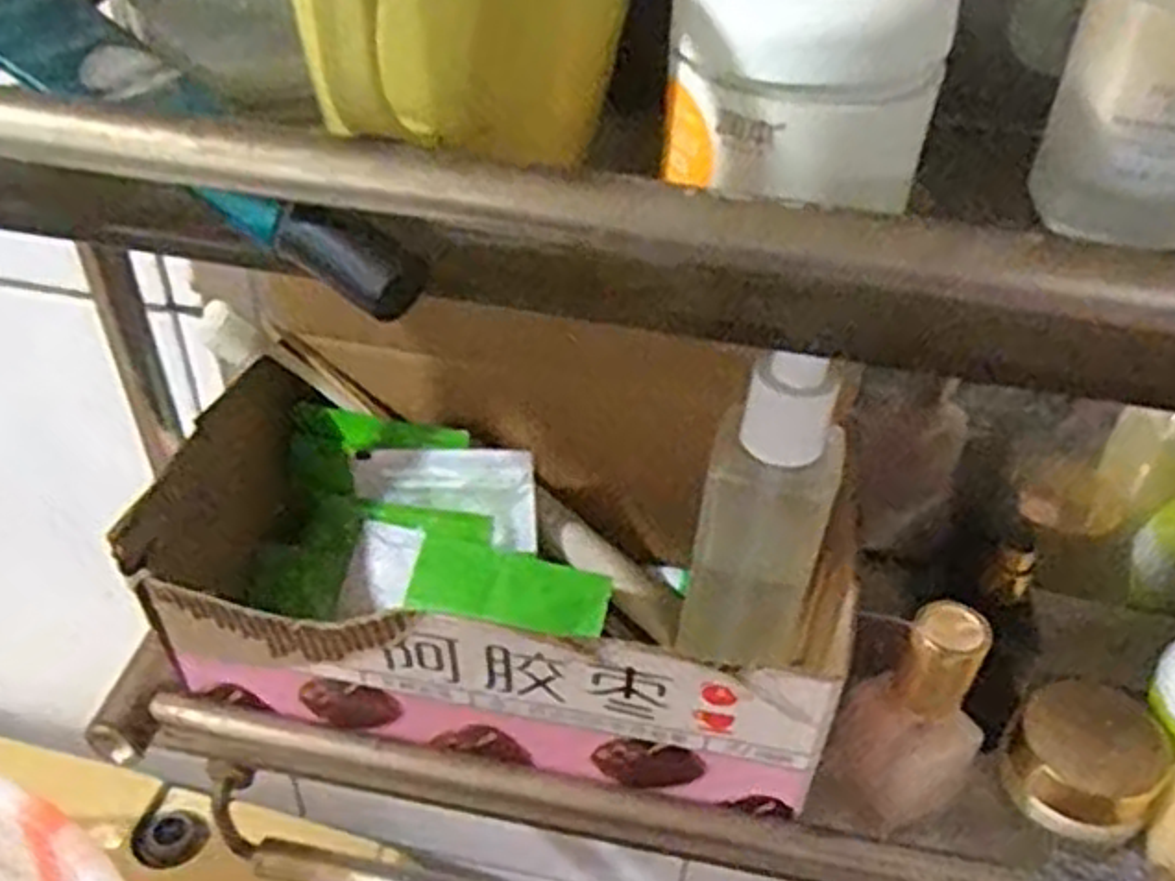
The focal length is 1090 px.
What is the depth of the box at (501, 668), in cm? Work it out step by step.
Opposite edges: (118, 520), (841, 693)
Actual size ≈ 27.2 cm
Size in pixels = √((841 - 118)² + (693 - 520)²) = 743 px
Distance = focal length × actual size / size in pixels = 1090 × 27.2 / 743 = 39.9 cm
